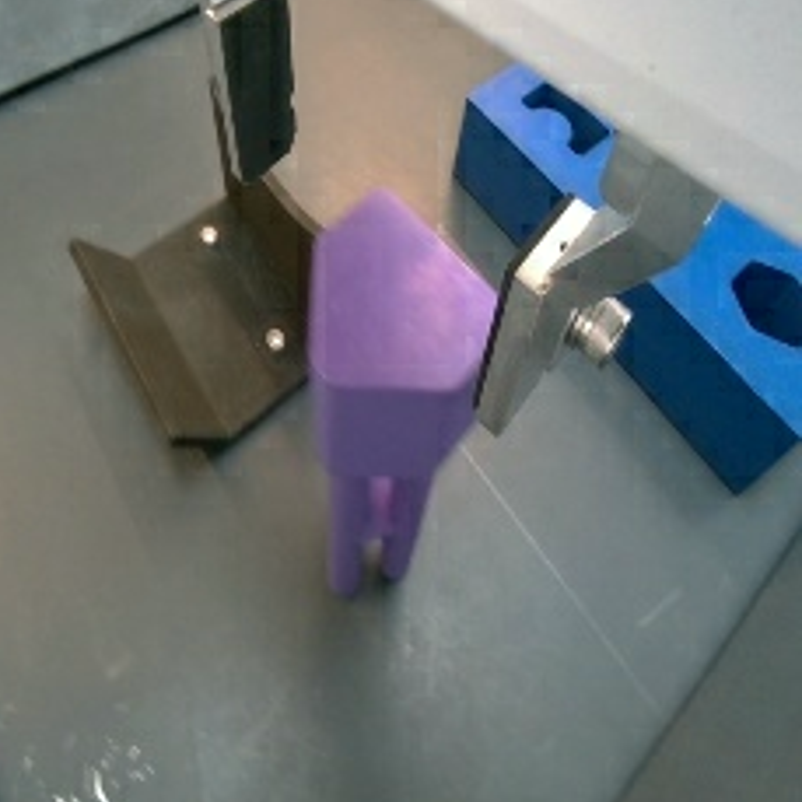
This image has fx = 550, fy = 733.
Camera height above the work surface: 26.6 centimetres
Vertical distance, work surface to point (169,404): 3.0 centimetres
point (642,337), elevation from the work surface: 2.3 centimetres
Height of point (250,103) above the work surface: 17.5 centimetres
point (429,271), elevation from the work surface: 15.3 centimetres
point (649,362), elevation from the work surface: 1.7 centimetres
